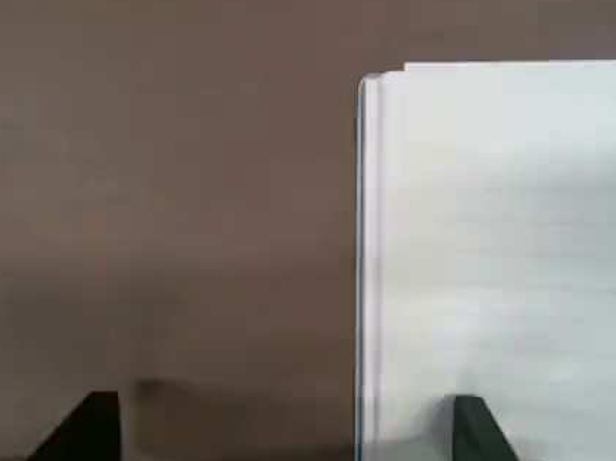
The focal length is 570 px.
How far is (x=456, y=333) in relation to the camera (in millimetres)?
143

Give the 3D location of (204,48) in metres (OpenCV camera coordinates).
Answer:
(-0.028, -0.050, 0.153)

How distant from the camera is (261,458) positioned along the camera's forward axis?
0.514 feet

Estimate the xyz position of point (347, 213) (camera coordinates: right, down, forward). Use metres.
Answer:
(0.011, -0.005, 0.151)

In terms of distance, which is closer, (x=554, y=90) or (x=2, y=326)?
(x=554, y=90)

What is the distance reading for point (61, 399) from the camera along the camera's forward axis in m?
0.162

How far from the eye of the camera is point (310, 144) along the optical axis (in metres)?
0.151

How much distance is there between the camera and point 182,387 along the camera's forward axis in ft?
0.519

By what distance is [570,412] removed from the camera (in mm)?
140

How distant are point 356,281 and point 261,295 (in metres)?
0.026

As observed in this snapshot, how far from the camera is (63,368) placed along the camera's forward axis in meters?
0.162

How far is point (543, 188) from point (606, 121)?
22mm

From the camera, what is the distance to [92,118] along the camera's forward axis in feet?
0.516

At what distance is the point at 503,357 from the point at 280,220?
2.65 inches

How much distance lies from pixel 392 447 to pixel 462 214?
0.063 m

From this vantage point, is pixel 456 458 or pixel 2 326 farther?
pixel 2 326

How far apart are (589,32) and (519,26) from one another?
0.058 ft

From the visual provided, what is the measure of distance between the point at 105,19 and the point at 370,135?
80 millimetres

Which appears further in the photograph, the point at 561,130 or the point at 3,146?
the point at 3,146

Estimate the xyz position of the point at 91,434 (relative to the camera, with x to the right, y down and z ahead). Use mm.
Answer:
(-48, 45, 126)

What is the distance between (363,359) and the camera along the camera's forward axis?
15.0 centimetres
